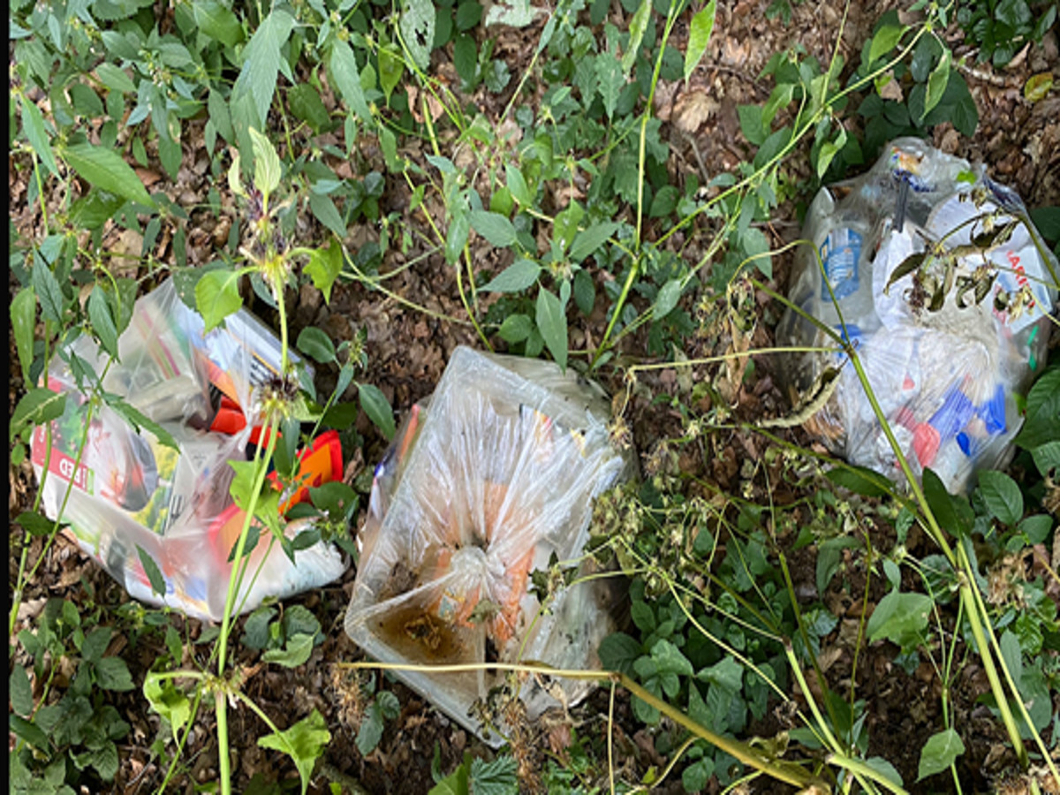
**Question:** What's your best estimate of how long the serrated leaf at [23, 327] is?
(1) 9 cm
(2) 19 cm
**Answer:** (1)

